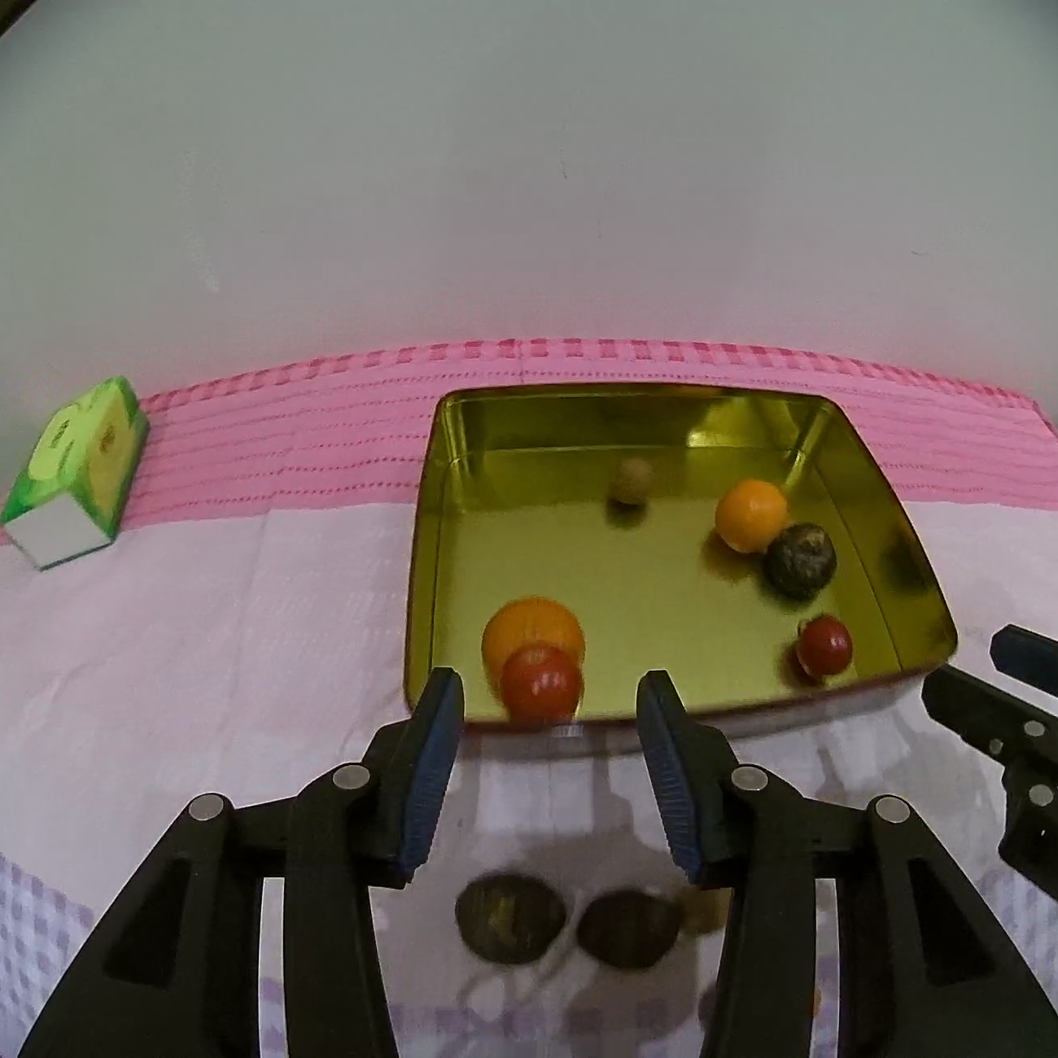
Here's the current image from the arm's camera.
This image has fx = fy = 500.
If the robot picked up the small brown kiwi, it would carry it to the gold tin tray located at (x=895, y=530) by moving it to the right in the frame.
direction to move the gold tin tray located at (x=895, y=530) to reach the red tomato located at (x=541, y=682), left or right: left
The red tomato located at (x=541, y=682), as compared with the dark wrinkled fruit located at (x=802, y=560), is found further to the left in the image.
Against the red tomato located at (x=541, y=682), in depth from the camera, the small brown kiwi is farther.
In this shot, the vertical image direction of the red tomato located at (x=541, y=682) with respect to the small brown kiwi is down.
